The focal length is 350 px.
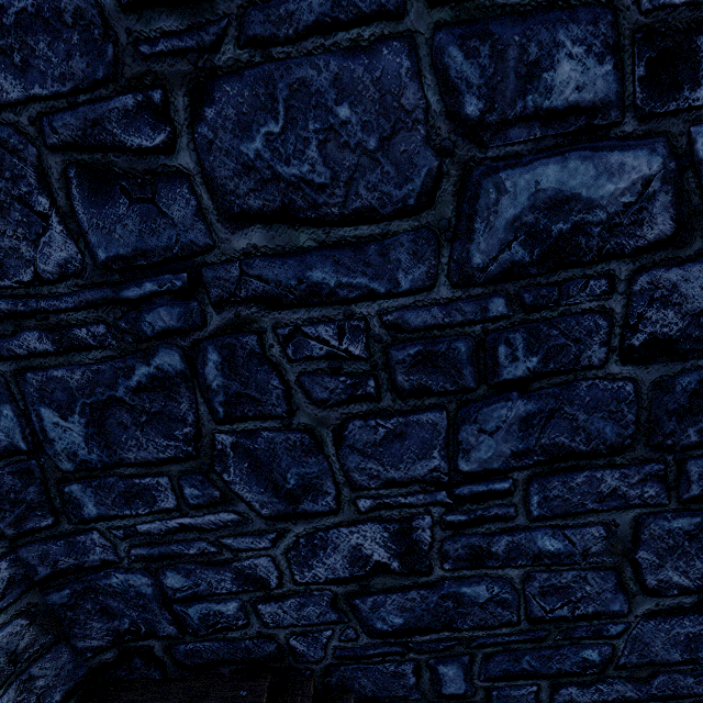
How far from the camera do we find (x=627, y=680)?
2949mm

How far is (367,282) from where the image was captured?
77.6 inches

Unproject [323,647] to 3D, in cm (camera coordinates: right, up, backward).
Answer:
(-24, -248, -295)

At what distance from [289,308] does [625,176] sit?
1860mm

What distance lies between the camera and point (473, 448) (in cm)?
229

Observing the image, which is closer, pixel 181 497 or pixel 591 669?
pixel 181 497

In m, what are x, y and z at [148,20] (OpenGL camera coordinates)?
(-0.94, 1.53, -1.62)

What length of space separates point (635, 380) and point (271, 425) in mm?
2243

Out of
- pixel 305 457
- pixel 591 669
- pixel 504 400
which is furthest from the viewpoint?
pixel 591 669

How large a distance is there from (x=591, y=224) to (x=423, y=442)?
1.54 meters

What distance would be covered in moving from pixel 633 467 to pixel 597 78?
2239 mm

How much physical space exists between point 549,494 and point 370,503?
1215 millimetres

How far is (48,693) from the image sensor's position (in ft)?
8.94

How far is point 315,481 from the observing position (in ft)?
7.92

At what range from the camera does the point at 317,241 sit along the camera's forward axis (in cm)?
191

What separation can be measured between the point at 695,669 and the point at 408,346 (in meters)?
3.70

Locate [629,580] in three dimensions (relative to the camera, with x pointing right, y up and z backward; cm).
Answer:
(206, -169, -260)

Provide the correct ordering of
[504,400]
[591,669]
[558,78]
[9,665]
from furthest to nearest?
1. [591,669]
2. [9,665]
3. [504,400]
4. [558,78]

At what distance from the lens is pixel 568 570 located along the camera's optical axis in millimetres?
2590

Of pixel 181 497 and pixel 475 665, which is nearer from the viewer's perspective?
pixel 181 497

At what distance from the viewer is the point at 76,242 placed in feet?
6.42

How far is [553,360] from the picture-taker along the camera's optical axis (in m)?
2.08
